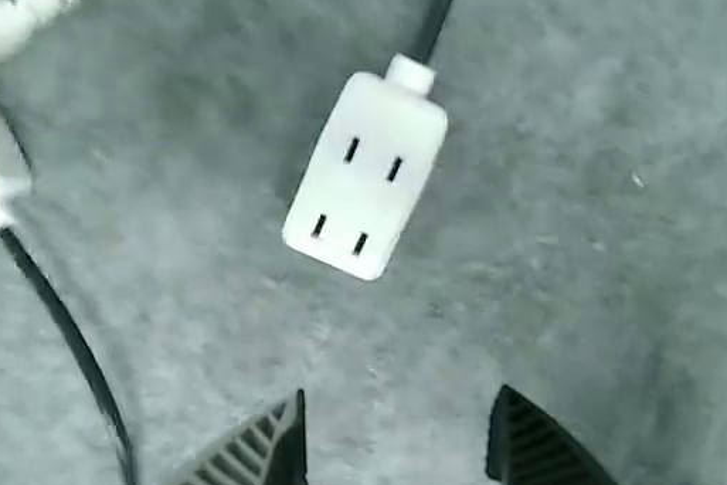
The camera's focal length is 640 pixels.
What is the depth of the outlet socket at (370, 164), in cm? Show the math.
Actual span ≈ 5.8 cm
Endpoints: (327, 263), (416, 62)
Span in the image = √((416 - 327)² + (263 - 62)²) = 220 px
Distance = focal length · actual span / span in the image = 640 · 5.8 / 220 = 16.9 cm
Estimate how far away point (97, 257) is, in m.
0.201
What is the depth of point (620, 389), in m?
0.202
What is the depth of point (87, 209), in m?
0.197
